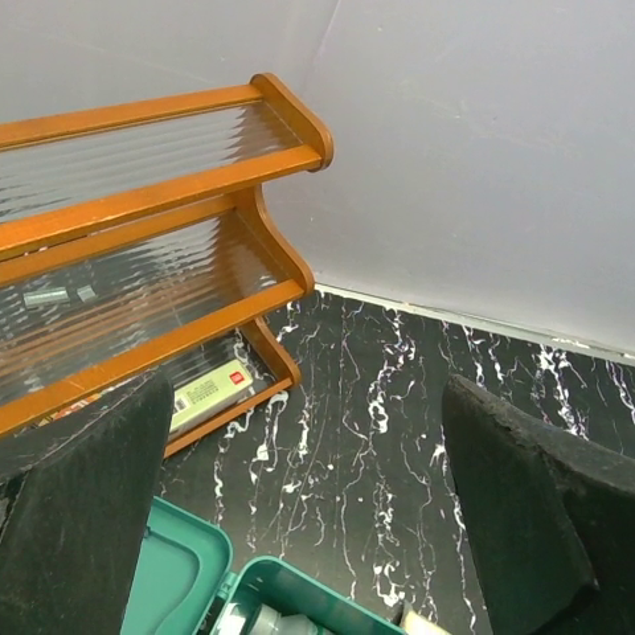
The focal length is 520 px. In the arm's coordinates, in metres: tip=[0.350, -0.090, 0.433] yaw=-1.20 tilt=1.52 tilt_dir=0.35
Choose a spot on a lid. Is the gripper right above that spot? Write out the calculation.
Lid: pixel (185, 552)
Going straight down, the gripper lands at: (174, 588)
Error right in the picture ≈ 0.004 m
Error up in the picture ≈ 0.026 m
Picture right, in the arm's axes = (cos(yaw), sin(yaw)) = (cos(-1.20), sin(-1.20)) = (0.362, -0.932)
Picture up, in the arm's axes = (-sin(yaw), cos(yaw)) = (0.932, 0.362)
Move = error right · picture right + error up · picture up = 0.004 · (0.362, -0.932) + 0.026 · (0.932, 0.362) = (0.026, 0.006) m
New position = tip + move = (0.350, -0.090) + (0.026, 0.006) = (0.376, -0.084) m
Distance to move = √(0.026² + 0.006²) = 0.027 m
Lined up (within 0.02 m)? 0.027 ≥ 0.02, so no
